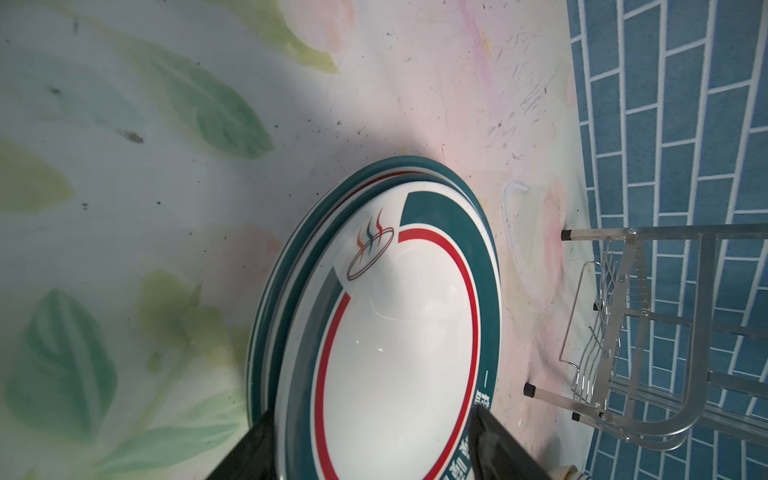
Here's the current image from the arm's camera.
What's the left-right separation from the fingertips to the dish rack located at (684, 412)?
right: 302 mm
I'd like the distance from the camera to the dish rack located at (684, 412).
262 mm
What's the end-effector-frame vertical offset between the gripper's line and the dish rack located at (684, 412)?
down: 156 mm
